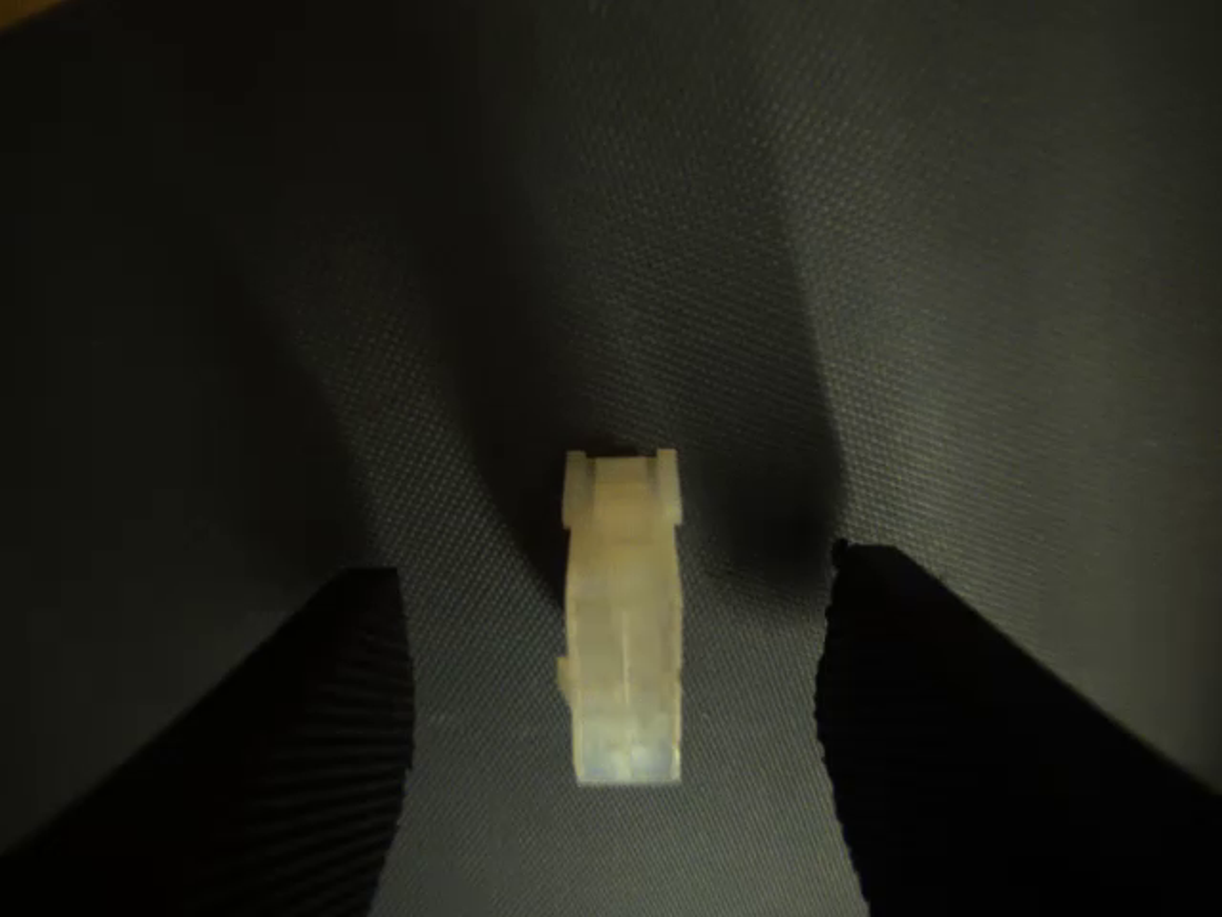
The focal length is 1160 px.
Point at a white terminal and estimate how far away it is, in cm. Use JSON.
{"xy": [621, 621], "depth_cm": 11.6}
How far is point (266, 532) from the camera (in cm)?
13.5
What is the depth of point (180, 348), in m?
0.125
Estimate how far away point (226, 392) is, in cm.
12.7
